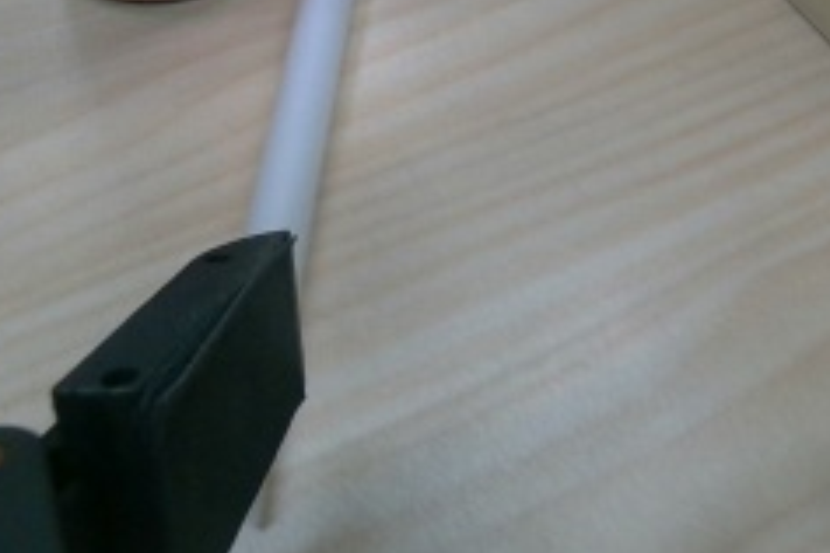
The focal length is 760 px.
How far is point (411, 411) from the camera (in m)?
0.133
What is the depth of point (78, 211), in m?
0.151
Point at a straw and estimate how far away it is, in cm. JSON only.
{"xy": [320, 15], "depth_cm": 17.5}
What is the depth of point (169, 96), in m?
0.169
